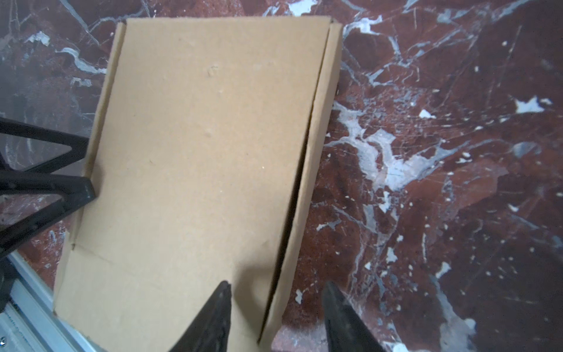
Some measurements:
**Next target the box at (x=215, y=104): what gripper-frame move gets the fingertips there?**
Should be 3.2 cm to the left, 7.1 cm up and 5.8 cm forward.

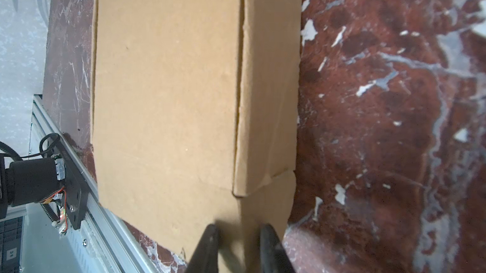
**Next target the box at (x=197, y=22): what gripper-frame move gets the fingertips there?**
Should be 1.6 cm to the left, 7.8 cm up and 4.2 cm forward.

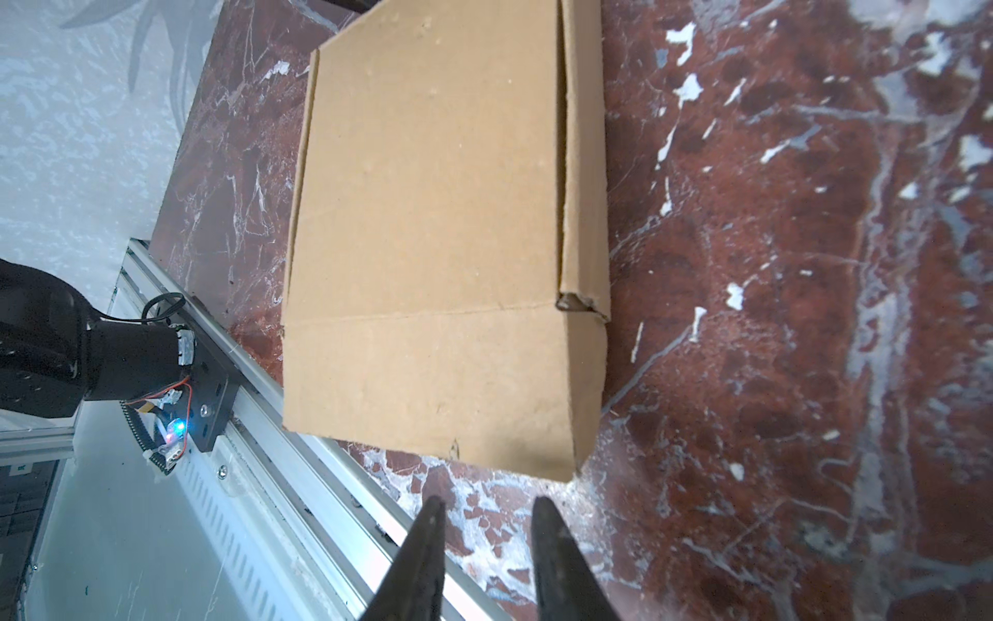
**Next target the box at (x=446, y=296): what gripper-frame move gets the fingertips there?**
Should be 1.2 cm to the left, 3.5 cm up and 5.5 cm forward.

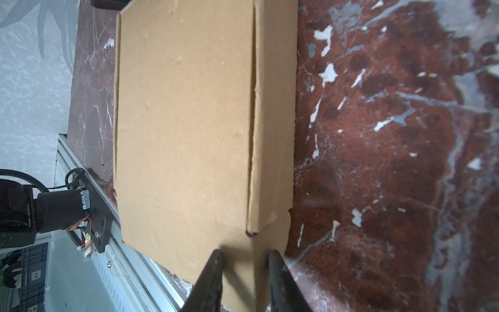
**Next target the box at (x=205, y=81): what gripper-frame move gets the fingertips there?**
Should be 2.0 cm to the left, 7.8 cm up and 4.5 cm forward.

